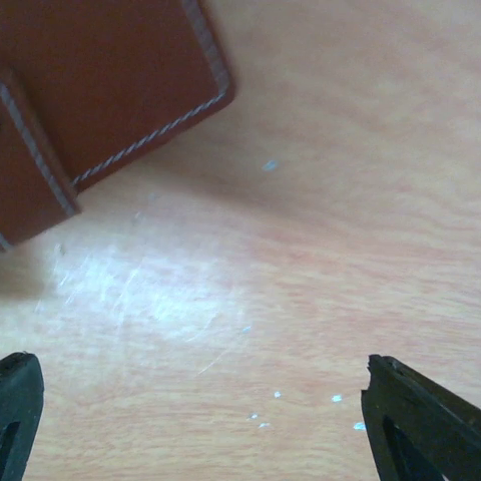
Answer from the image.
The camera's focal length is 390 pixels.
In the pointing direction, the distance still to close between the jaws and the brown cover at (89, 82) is 1.4 centimeters.
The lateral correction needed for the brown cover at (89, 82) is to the left.
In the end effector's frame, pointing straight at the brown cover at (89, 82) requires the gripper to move up.
